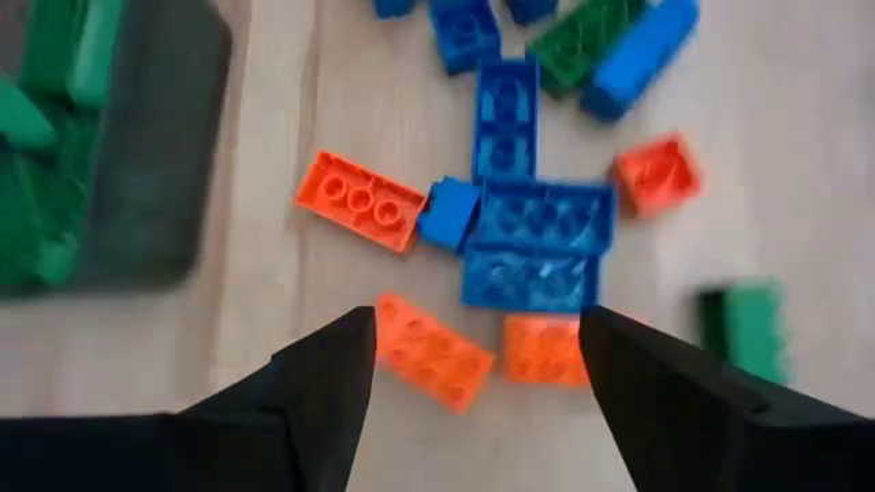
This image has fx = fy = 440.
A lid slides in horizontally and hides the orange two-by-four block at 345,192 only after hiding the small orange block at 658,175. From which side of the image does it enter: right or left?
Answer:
right
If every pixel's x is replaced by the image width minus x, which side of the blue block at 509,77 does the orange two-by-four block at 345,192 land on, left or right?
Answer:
right
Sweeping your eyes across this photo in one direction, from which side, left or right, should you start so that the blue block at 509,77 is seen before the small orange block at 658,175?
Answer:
left
